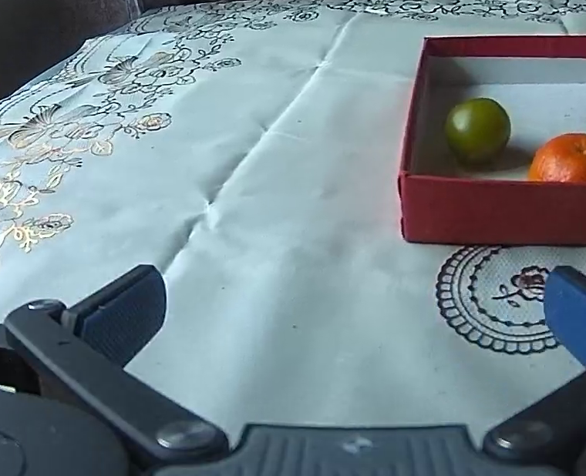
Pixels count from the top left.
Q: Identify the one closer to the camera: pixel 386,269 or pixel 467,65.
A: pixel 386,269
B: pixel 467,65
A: A
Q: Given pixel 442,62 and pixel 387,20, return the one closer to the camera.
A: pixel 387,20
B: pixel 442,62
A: B
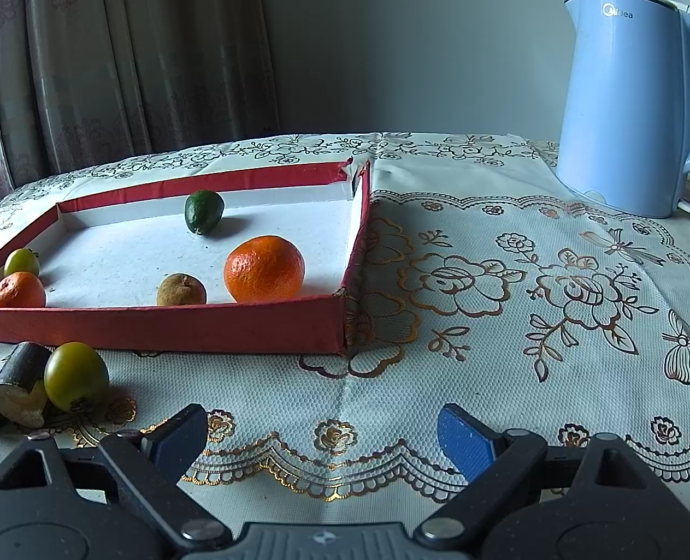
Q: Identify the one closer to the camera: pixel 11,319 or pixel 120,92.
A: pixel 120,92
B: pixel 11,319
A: B
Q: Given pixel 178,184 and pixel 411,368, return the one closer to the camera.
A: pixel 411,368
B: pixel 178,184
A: A
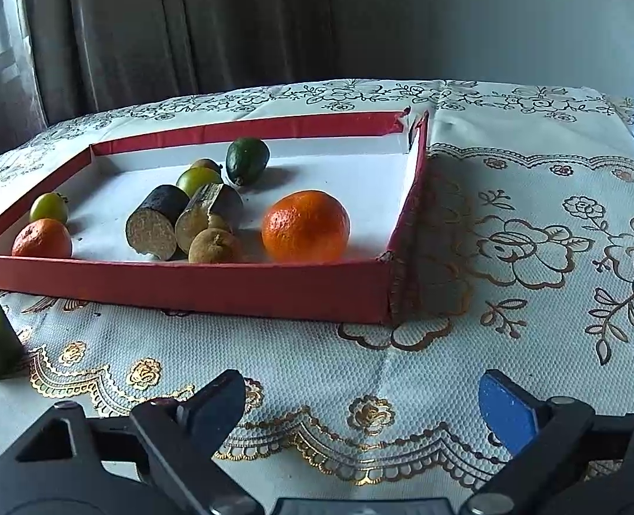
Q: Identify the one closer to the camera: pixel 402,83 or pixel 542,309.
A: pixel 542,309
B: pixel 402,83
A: A
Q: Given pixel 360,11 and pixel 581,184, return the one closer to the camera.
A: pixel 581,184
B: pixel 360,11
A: A
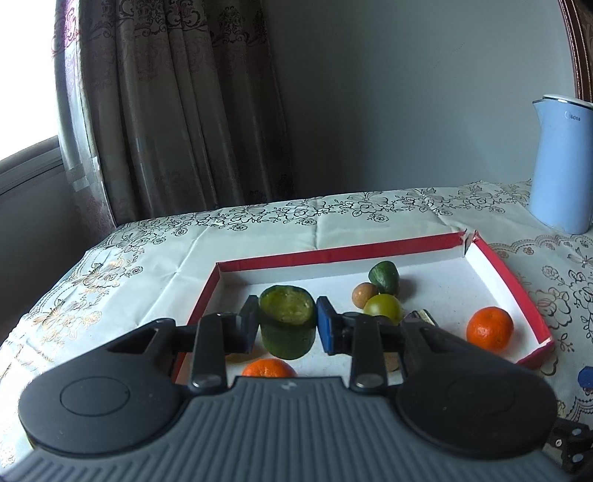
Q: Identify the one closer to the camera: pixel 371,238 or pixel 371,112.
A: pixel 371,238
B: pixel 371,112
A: A
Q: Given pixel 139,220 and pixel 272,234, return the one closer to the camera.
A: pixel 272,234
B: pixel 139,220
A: A
